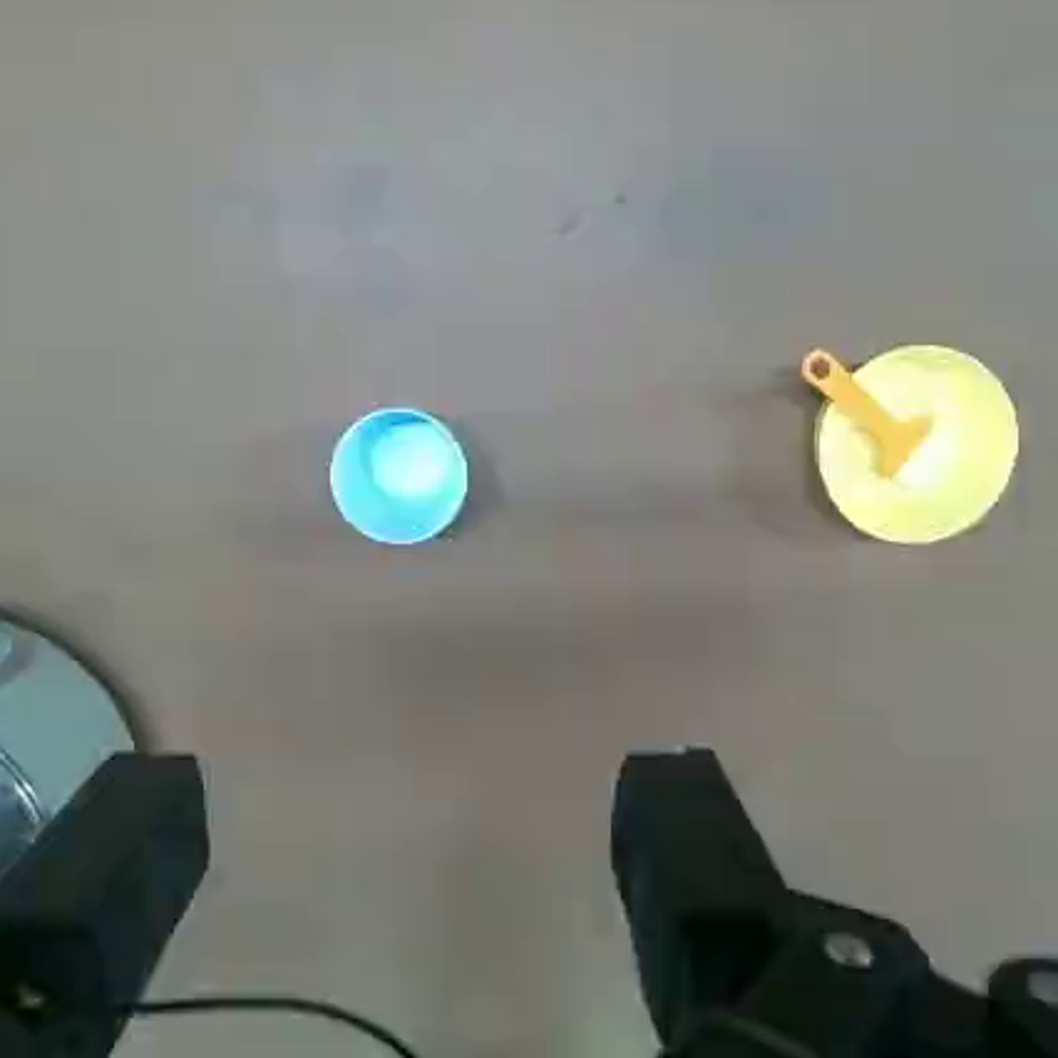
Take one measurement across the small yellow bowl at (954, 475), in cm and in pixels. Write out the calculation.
True span ≈ 11.9 cm
Opposite edges: (917, 346), (917, 542)
Span in the image = 542 - 346 = 196 px
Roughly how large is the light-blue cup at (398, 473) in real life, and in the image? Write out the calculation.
True span ≈ 8.1 cm
Opposite edges: (398, 408), (398, 542)
Span in the image = 542 - 408 = 134 px
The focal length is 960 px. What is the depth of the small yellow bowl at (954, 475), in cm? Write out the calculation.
Distance = focal length · true span / span in the image = 960 · 11.9 / 196 = 58.3 cm
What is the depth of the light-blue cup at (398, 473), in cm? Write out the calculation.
Distance = focal length · true span / span in the image = 960 · 8.1 / 134 = 58.0 cm
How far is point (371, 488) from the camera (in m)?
0.598
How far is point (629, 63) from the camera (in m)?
0.581
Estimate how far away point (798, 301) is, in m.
0.601
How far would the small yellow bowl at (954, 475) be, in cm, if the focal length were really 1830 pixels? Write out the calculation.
Distance = focal length · true span / span in the image = 1830 · 11.9 / 196 = 111.1 cm
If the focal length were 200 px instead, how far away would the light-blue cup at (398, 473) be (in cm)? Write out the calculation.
Distance = focal length · true span / span in the image = 200 · 8.1 / 134 = 12.1 cm
